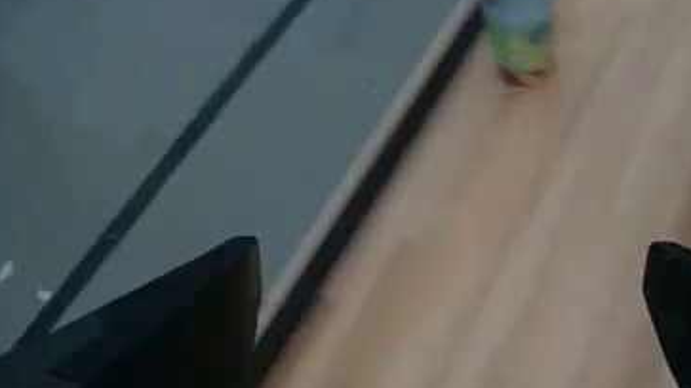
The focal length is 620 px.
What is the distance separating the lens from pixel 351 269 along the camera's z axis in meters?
0.551

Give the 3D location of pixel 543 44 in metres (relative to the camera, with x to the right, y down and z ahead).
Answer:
(0.182, -0.137, 0.545)

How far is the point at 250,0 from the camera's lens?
6.966 ft

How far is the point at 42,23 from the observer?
236.2cm

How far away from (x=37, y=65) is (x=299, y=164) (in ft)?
3.771

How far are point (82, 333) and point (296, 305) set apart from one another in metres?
0.472

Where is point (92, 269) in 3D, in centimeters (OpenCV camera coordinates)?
(-66.5, 19.7, 172.2)

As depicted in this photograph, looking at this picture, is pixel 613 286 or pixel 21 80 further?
pixel 21 80

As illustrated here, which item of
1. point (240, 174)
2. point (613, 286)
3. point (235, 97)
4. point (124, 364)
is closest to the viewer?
point (124, 364)

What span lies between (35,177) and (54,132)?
170 mm

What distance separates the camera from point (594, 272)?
483mm

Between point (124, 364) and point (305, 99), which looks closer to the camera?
point (124, 364)

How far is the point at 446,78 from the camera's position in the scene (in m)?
0.621

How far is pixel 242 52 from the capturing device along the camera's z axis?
2.000 meters

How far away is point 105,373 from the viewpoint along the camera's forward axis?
6.5cm

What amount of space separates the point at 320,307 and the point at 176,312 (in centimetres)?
47.0

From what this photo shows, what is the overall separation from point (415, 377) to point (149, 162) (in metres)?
1.529

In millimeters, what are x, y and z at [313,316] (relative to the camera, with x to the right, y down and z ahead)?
(-26, 105, 539)

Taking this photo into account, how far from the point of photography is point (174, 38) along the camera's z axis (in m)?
2.125

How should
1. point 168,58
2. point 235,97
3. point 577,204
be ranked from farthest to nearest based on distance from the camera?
point 168,58 → point 235,97 → point 577,204

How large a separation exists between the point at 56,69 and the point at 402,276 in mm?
2027

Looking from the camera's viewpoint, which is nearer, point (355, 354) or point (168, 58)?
point (355, 354)

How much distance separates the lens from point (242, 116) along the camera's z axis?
6.072ft
